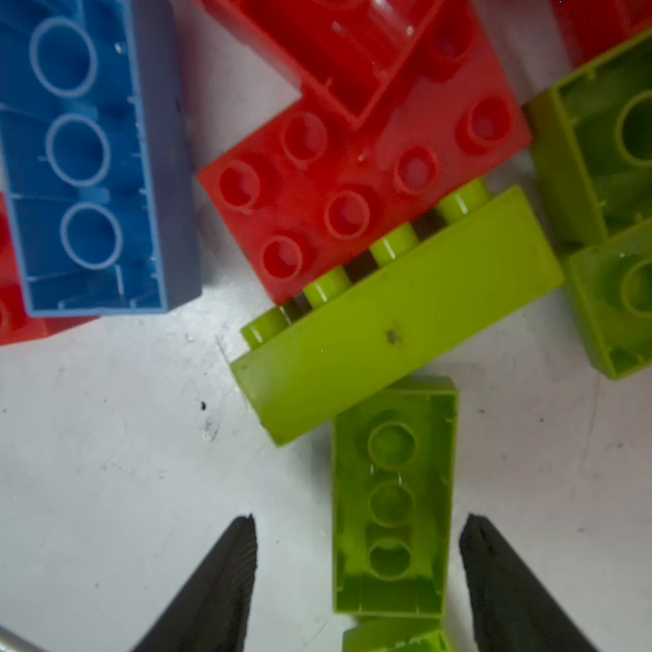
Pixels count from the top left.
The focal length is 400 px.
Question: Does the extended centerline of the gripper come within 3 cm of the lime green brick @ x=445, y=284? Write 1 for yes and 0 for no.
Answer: 0

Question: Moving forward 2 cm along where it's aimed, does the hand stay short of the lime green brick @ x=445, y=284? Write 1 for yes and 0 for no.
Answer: 0

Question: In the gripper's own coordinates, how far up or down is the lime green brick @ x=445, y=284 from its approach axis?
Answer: up 5.9 cm

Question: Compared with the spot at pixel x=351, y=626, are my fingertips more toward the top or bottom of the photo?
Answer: top

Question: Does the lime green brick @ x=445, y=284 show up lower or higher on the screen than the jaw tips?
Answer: higher

